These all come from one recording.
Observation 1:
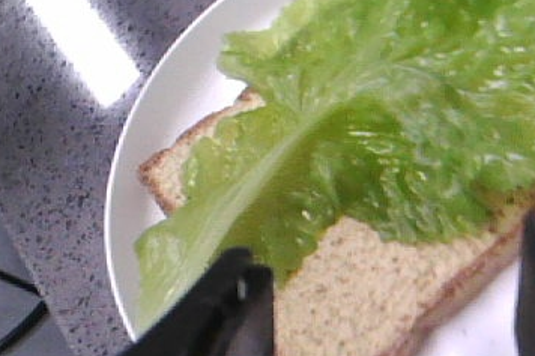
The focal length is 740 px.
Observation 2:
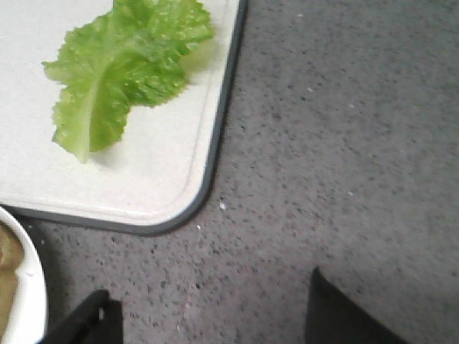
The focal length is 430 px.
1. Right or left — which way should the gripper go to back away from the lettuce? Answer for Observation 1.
Left.
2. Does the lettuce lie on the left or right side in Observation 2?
Left.
